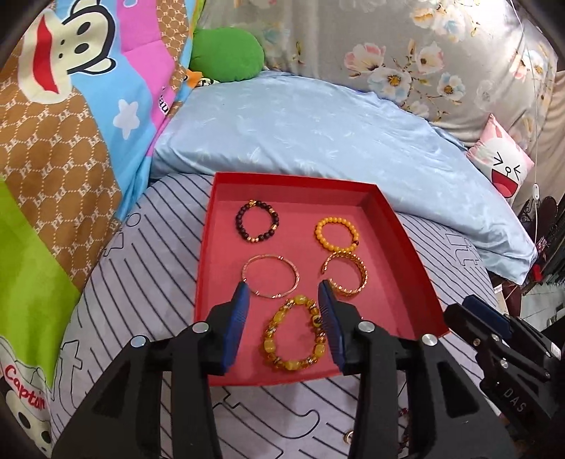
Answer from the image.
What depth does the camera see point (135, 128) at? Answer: Maybe 25.4 centimetres.
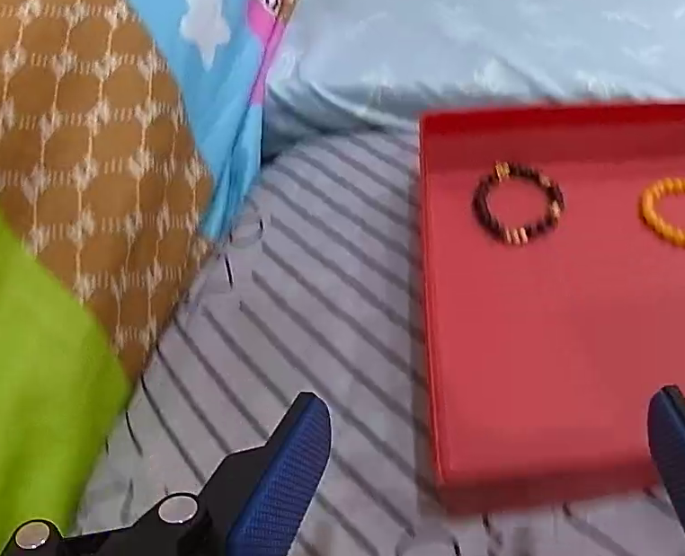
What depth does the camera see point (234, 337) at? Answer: Maybe 30.1 centimetres.
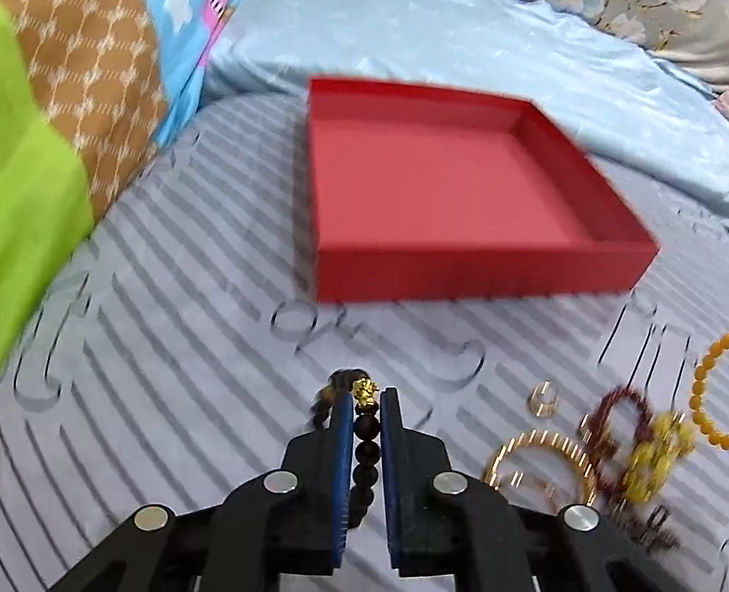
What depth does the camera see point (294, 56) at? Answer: Maybe 42.6 centimetres.
